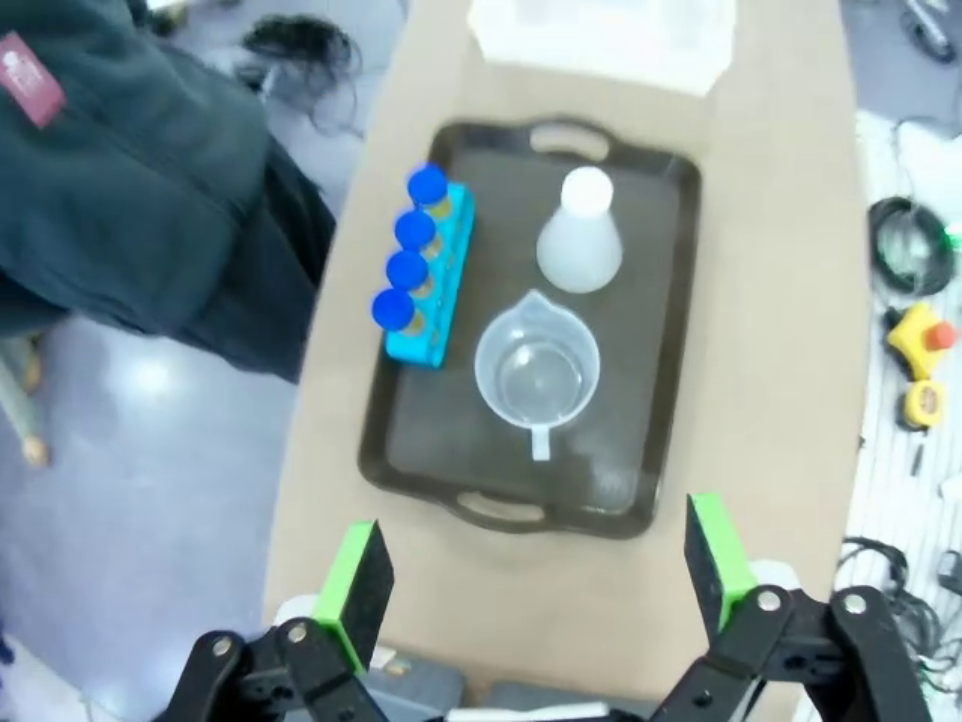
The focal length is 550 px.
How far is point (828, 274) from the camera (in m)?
0.510
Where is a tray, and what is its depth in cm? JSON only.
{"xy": [436, 444], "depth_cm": 53.2}
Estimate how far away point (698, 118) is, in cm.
54.9
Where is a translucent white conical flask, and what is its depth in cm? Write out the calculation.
Location: (579, 244)
Edge pixels: (543, 230), (617, 230)
Size in the image = 617 - 543 = 74 px
Physical size ~ 6.5 cm
Depth = focal length * physical size / size in the image = 550 * 6.5 / 74 = 48.3 cm
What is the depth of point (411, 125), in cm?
58.6
